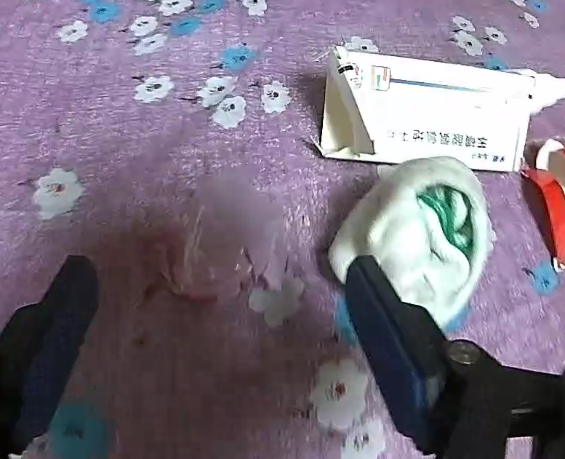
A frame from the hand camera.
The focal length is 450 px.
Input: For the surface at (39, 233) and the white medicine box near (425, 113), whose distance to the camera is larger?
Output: the white medicine box near (425, 113)
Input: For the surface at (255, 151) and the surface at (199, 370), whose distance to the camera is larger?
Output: the surface at (255, 151)
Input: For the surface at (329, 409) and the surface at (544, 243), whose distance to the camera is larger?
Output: the surface at (544, 243)
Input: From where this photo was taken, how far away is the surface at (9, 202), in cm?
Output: 17.4 centimeters
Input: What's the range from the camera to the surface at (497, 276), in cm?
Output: 19.3 centimeters
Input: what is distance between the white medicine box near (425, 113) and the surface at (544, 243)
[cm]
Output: 9.4 centimeters
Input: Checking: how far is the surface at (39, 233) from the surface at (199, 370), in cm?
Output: 8.8 centimeters
